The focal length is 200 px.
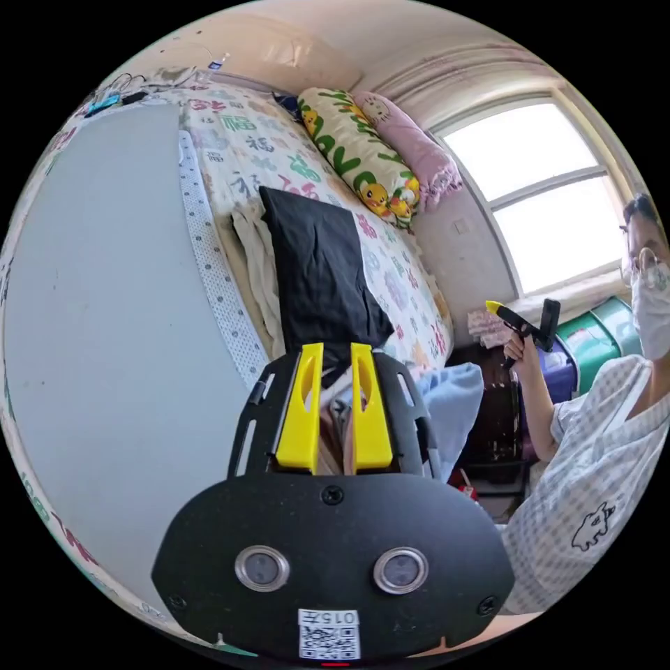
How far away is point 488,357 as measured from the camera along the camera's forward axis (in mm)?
933

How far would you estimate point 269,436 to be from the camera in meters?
0.07

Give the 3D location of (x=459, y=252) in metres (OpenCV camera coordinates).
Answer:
(0.786, -0.580, 1.052)

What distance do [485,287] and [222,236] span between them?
1.40 meters

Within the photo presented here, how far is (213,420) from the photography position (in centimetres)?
20.7

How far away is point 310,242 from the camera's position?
1.032ft

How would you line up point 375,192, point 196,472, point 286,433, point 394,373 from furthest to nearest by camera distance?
point 375,192 > point 196,472 > point 394,373 > point 286,433

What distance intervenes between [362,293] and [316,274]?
130 millimetres

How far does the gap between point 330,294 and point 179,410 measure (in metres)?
0.29

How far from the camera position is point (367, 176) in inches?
24.35

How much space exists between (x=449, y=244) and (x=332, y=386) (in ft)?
4.09

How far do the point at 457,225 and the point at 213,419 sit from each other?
1474 millimetres

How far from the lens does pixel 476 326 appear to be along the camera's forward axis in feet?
3.44

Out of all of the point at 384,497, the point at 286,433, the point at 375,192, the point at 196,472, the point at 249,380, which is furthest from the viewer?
the point at 375,192

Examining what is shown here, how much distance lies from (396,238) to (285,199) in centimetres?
77.6

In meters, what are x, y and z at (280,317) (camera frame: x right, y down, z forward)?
(-0.088, -0.038, 0.291)

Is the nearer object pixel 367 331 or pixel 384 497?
pixel 384 497

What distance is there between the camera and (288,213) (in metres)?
0.29

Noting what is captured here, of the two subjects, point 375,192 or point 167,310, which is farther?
point 375,192

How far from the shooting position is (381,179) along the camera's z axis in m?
0.61

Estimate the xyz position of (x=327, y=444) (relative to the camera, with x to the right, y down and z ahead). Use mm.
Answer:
(-19, 176, 311)

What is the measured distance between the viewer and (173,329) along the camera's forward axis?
19.8 centimetres

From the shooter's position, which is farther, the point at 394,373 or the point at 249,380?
the point at 249,380
